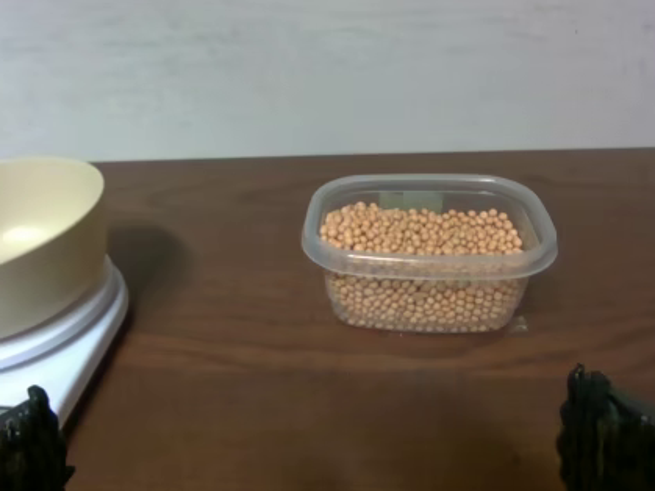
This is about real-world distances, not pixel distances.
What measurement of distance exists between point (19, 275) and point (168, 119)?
374mm

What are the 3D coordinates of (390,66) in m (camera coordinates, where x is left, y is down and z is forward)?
(-0.067, -0.195, 0.561)

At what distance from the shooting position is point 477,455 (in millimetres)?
273

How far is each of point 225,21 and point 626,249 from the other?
44.6 centimetres

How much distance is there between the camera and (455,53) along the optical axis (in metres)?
0.552

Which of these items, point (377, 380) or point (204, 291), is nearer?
point (377, 380)

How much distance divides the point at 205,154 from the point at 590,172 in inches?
17.19

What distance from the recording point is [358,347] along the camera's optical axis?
0.344 metres

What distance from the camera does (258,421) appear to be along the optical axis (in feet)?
0.968

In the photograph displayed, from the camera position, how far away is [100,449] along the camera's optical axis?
0.282m

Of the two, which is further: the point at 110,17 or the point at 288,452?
the point at 110,17

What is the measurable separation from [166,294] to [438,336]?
21.3cm

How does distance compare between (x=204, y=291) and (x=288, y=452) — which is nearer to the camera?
(x=288, y=452)

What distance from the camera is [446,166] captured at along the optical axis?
1.891 feet

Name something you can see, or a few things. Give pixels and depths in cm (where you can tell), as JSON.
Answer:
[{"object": "clear plastic tub", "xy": [429, 294]}, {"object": "beans", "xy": [429, 233], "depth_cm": 34.5}]

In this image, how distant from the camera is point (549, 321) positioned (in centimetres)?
35.9

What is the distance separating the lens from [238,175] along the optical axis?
58.3 centimetres

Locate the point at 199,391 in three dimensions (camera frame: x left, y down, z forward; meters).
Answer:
(0.081, 0.092, 0.315)
